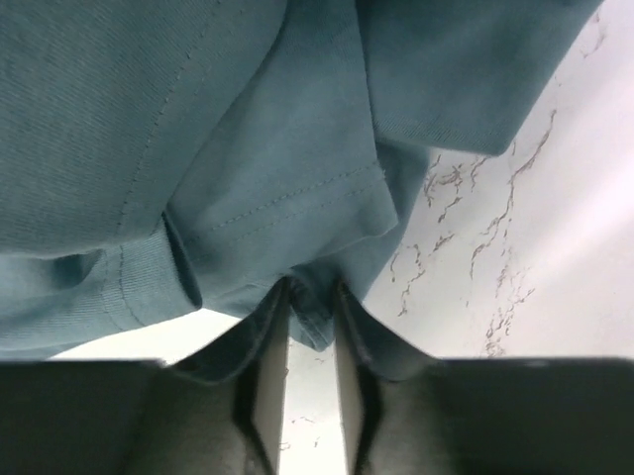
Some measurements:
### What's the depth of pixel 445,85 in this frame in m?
0.117

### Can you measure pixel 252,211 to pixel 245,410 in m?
0.072

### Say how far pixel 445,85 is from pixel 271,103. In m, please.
0.053

